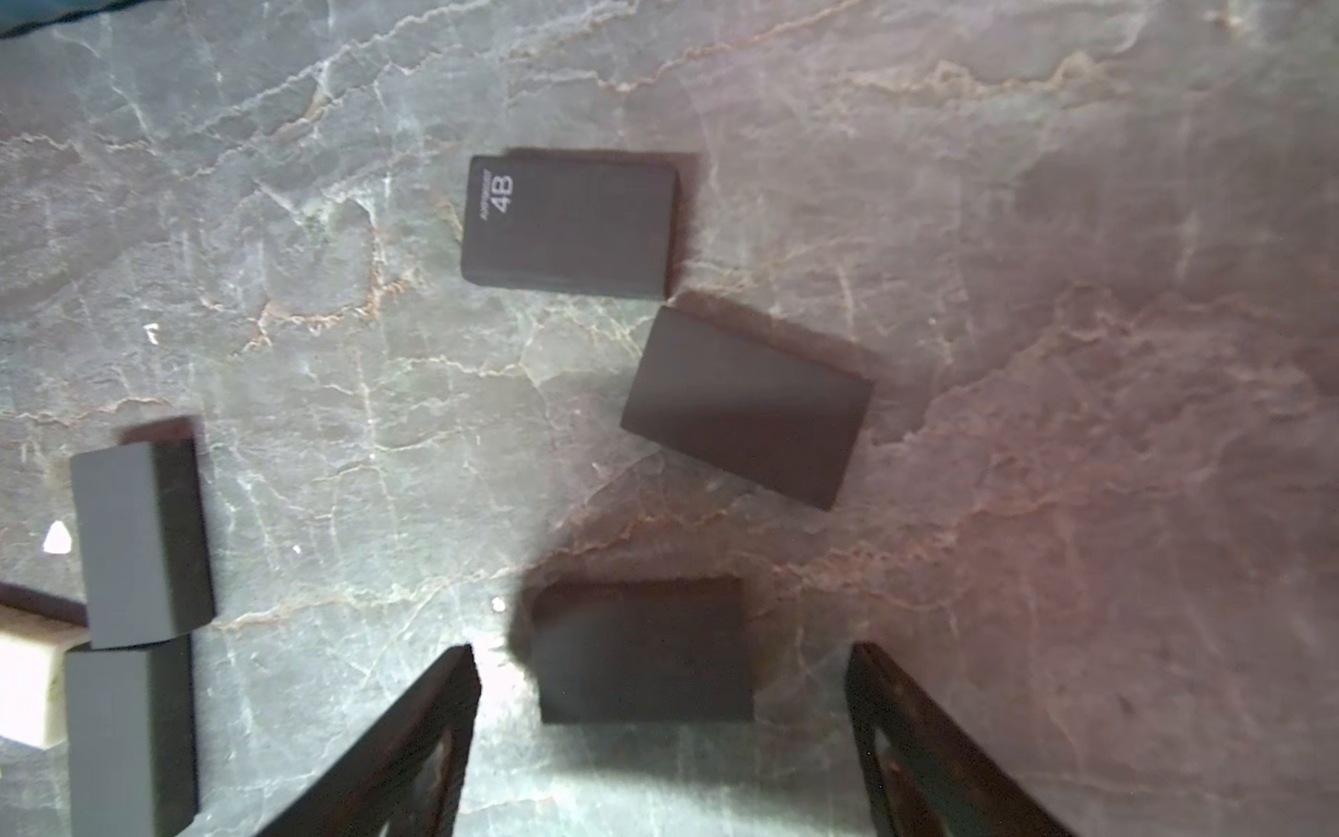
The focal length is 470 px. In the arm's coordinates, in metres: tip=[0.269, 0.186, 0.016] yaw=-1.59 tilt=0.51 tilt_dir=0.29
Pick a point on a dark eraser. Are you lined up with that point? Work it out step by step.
Dark eraser: pixel (641, 653)
Going straight down, the gripper lands at: (664, 678)
Error right in the image ≈ -0.004 m
Error up in the image ≈ 0.005 m
Image right, in the arm's axes = (cos(yaw), sin(yaw)) = (cos(-1.59), sin(-1.59)) = (-0.019, -1.000)
Image up, in the arm's axes = (-sin(yaw), cos(yaw)) = (1.000, -0.019)
Move = error right · image right + error up · image up = -0.004 · (-0.019, -1.000) + 0.005 · (1.000, -0.019) = (0.005, 0.004) m
Target = tip + move = (0.269, 0.186) + (0.005, 0.004) = (0.274, 0.190) m
Distance to move = √(0.005² + 0.004²) = 0.006 m
Lined up (within 0.02 m)? 0.006 < 0.02, so yes
